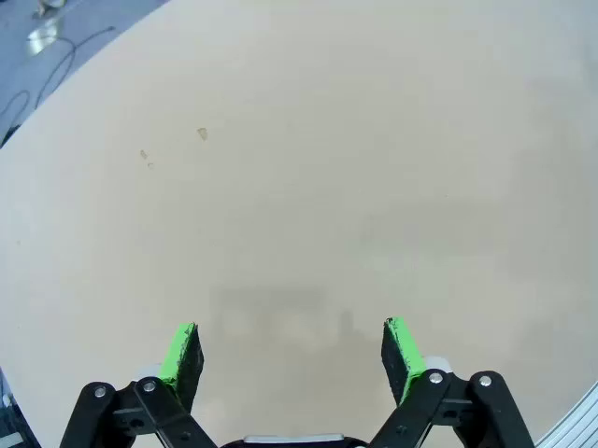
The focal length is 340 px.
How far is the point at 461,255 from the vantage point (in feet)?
0.759

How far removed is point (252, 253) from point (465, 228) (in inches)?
6.38

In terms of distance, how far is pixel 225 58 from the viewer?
278mm

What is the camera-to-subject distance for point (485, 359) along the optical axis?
0.218m

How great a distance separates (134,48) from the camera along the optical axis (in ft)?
0.968

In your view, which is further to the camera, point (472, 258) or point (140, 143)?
point (140, 143)

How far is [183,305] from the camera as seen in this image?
25.1 cm

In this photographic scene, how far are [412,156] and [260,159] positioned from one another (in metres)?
0.118

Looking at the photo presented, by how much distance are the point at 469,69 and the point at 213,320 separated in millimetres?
304

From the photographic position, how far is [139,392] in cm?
8.9

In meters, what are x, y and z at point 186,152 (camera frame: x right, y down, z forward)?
(-0.089, -0.066, 0.268)

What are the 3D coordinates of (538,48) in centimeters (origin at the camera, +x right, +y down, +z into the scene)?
(25.4, -18.9, 24.5)

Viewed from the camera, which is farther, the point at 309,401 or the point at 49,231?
the point at 49,231

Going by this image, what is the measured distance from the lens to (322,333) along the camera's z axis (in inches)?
9.28

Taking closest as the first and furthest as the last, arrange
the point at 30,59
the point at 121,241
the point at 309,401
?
the point at 309,401 → the point at 121,241 → the point at 30,59

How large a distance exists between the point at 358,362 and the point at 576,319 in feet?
0.651

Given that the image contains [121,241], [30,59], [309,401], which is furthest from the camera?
[30,59]

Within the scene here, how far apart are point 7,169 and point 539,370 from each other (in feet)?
1.942

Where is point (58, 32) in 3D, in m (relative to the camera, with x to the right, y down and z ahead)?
(-1.417, -1.206, 1.434)

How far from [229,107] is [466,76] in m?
0.210

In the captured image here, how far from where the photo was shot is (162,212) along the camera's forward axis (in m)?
0.264

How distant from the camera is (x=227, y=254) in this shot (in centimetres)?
25.2
